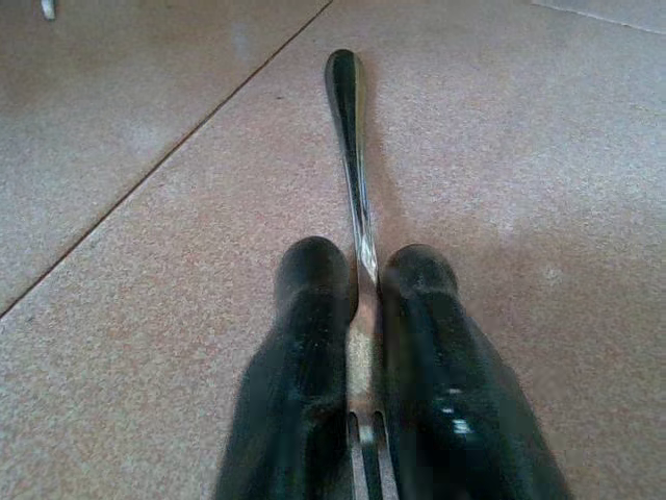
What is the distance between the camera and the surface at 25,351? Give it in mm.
110
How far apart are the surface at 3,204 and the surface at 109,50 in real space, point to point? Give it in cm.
8.3
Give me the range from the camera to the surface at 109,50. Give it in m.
0.177
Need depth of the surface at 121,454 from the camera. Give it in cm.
9.7
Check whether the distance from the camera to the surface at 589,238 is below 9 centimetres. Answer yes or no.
No.
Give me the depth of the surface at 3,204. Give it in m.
0.134
